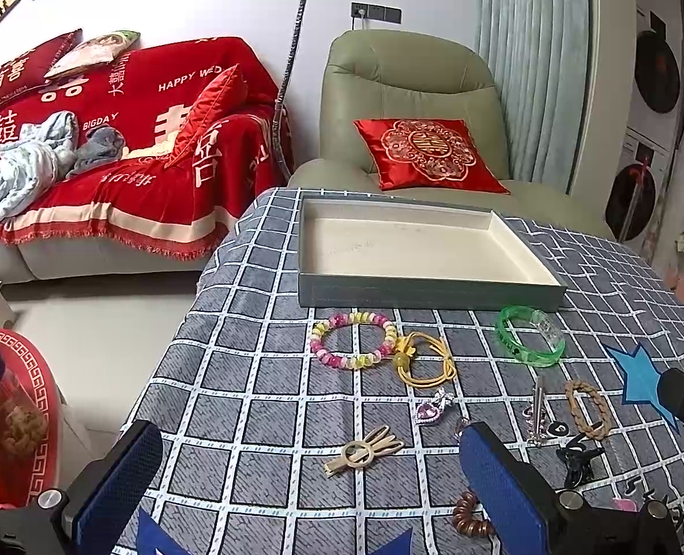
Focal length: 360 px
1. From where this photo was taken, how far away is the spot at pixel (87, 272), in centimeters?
approx. 105.7 centimeters
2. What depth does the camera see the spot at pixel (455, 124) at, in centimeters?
approx. 120.1 centimeters
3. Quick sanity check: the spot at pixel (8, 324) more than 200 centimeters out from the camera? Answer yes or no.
no
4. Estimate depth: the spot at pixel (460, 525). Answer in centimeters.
approx. 15.8 centimeters
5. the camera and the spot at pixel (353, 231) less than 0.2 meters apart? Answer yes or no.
no
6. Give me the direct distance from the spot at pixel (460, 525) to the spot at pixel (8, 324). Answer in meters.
approx. 1.641 meters
